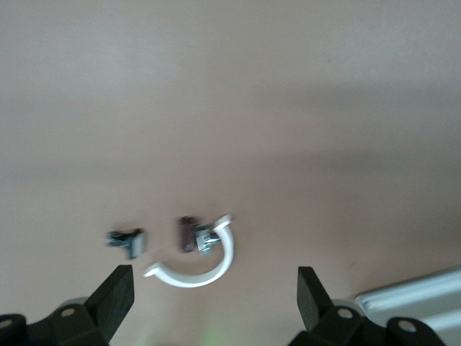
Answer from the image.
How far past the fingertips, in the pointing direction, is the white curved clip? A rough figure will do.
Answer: 36 cm
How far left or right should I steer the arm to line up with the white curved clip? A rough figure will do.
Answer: 13 cm to the left
